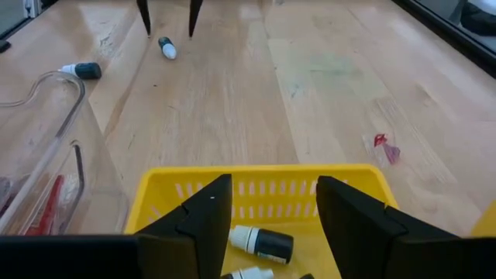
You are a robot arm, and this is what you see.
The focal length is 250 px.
Prompt: Does reaching the small red scrap @ (384, 147) mean moving the hand left or right?
Response: Going by the photo, right.

Prompt: Is the gripper's aim off the yellow basket @ (263, 193) by no more than 2 centimetres? True or false?
Response: False

Prompt: If the hand keeps moving straight where it points, how far until the fingertips are level with the small red scrap @ (384, 147)?
Response: I'd say 14.0 centimetres.

Prompt: Question for the scene: gripper goes 10 centimetres ahead in its facing direction — is the yellow basket @ (263, 193) still beyond it? True or false?
Response: False

